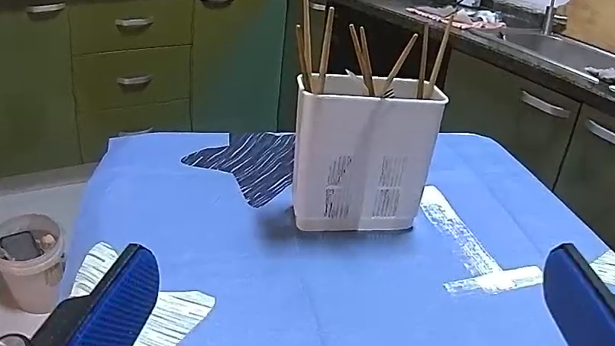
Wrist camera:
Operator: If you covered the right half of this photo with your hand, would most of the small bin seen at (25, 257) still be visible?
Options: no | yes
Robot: yes
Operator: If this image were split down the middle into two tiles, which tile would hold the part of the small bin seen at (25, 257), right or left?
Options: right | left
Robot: left
